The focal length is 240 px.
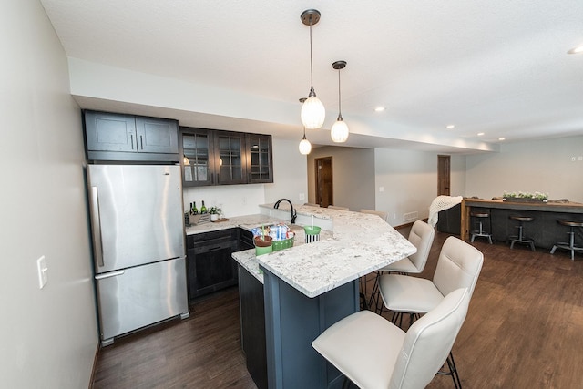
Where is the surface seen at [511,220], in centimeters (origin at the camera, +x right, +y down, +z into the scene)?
(443, 53, 488)

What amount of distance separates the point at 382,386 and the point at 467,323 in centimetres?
205

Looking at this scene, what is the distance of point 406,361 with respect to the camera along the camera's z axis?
87 centimetres

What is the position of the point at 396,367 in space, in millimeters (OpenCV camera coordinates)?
(395, 649, 910)

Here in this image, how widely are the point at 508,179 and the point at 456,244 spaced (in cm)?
865

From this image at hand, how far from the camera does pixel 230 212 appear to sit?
3885mm

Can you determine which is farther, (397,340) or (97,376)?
(97,376)

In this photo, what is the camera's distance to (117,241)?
2.29m

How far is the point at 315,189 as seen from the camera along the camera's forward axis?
7.74 metres

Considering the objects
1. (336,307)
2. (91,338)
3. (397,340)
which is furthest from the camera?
(91,338)

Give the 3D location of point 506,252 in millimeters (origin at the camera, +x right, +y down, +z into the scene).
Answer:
(3949, 1073, 4465)

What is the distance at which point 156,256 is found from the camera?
249 centimetres

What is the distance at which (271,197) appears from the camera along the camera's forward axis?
4445mm

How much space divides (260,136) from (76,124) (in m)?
2.10

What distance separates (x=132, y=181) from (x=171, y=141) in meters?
0.60

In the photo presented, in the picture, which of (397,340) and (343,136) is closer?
(397,340)

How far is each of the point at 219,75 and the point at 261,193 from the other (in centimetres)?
228

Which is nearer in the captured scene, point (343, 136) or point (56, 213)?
point (56, 213)

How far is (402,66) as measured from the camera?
84.5 inches

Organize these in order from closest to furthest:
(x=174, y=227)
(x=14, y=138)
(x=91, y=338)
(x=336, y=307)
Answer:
(x=14, y=138) < (x=336, y=307) < (x=91, y=338) < (x=174, y=227)

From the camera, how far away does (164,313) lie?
255 cm

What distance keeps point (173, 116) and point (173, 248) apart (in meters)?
1.40

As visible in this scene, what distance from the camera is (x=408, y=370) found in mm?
872
